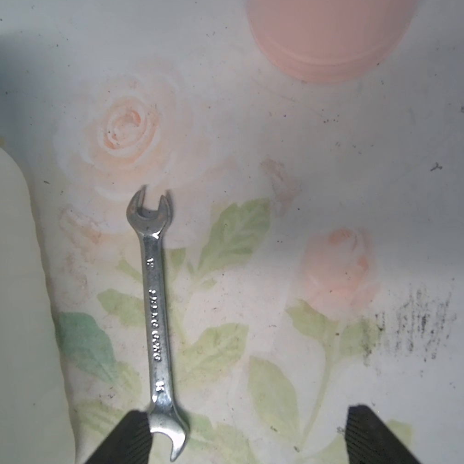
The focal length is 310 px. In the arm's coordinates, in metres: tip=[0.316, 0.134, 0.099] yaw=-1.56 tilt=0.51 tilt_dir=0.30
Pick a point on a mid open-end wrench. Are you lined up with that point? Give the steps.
Mid open-end wrench: at (148, 222)
Spot straight below the gripper: (263, 337)
Gap right in the image ~ -0.069 m
Gap up in the image ~ 0.063 m
Image right, in the arm's axes = (cos(yaw), sin(yaw)) = (cos(-1.56), sin(-1.56)) = (0.011, -1.000)
Image up, in the arm's axes = (-sin(yaw), cos(yaw)) = (1.000, 0.011)
Move = gap right * image right + gap up * image up = -0.069 * (0.011, -1.000) + 0.063 * (1.000, 0.011) = (0.062, 0.070) m
New position = tip + move = (0.316, 0.134) + (0.062, 0.070) = (0.378, 0.204) m
Distance to move = sqrt(0.062**2 + 0.070**2) = 0.094 m
Lined up (within 0.02 m)? 0.094 >= 0.02, so no
